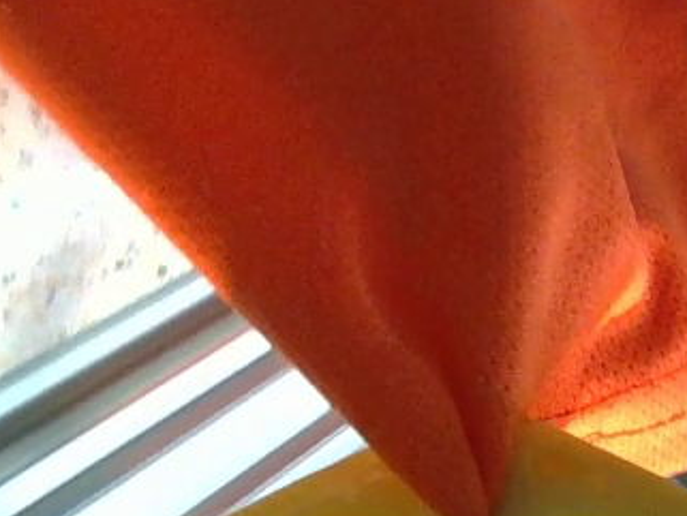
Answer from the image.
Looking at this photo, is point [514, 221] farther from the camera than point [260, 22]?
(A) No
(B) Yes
A

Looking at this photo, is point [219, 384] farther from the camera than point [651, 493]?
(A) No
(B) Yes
B

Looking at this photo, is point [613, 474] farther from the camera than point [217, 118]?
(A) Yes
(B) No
B

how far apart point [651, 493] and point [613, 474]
0.5 cm

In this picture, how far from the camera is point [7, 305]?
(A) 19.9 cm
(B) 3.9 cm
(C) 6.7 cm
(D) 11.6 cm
A

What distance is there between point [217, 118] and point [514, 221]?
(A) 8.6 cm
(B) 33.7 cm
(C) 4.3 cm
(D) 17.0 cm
C

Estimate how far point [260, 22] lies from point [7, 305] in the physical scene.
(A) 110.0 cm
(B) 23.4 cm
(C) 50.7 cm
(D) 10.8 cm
D

